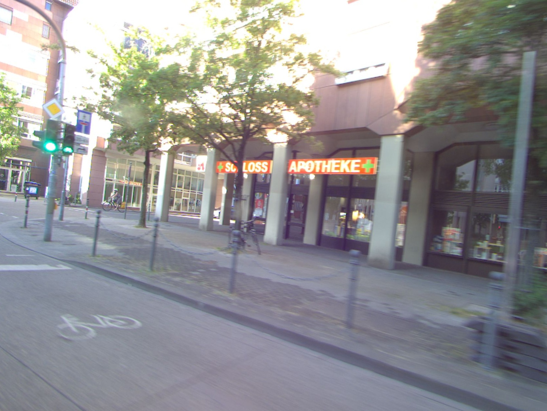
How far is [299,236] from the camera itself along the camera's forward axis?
55.8ft

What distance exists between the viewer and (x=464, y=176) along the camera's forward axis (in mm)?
18711

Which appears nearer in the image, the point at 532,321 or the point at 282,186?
the point at 532,321

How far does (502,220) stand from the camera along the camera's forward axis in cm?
1137

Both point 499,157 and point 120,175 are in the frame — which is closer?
point 499,157

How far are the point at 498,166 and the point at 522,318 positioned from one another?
11964 mm

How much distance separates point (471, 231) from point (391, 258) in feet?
10.7

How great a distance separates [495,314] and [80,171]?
36.4 metres

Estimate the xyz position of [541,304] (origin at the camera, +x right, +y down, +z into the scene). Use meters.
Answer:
(4.47, 1.58, 5.50)

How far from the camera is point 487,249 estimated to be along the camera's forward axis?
1123 cm

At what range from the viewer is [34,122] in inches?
1482

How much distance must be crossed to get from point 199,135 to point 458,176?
15033 millimetres

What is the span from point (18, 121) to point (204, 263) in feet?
130

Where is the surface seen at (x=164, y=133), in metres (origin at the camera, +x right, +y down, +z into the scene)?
(-4.45, -2.81, 13.91)

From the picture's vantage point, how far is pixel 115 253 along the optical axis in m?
8.56

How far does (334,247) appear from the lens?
50.5ft

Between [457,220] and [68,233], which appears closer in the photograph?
[68,233]

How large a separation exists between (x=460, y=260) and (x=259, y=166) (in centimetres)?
873

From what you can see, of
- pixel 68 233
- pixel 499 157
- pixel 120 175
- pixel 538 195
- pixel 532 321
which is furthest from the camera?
pixel 120 175

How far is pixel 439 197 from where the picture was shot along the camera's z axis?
1246 cm

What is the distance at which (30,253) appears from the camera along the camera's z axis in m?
7.64

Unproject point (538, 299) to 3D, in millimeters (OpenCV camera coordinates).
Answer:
(4206, 1439, 5240)

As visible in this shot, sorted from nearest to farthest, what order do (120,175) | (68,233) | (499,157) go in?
(68,233) < (499,157) < (120,175)
